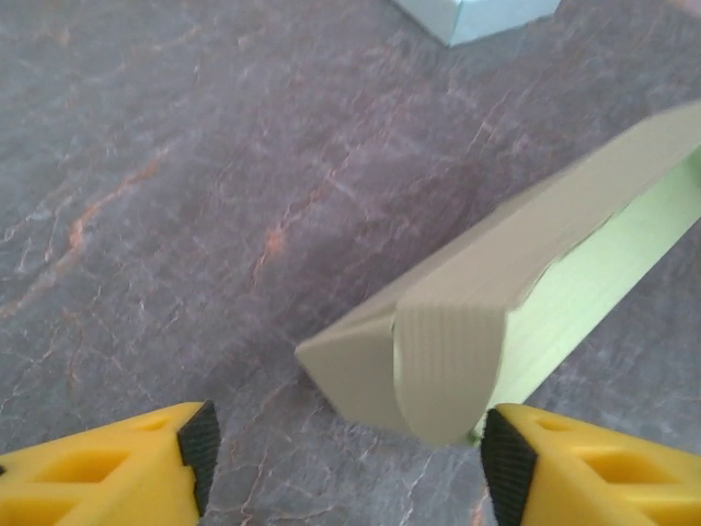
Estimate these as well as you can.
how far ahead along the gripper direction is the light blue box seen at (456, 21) I'd say 14.1 in.
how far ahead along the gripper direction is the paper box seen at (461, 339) I'd say 0.3 in.
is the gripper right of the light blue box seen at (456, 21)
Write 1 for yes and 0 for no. 0
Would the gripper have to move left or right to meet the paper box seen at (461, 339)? Looks like right.
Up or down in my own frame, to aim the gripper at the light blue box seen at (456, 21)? It's up.
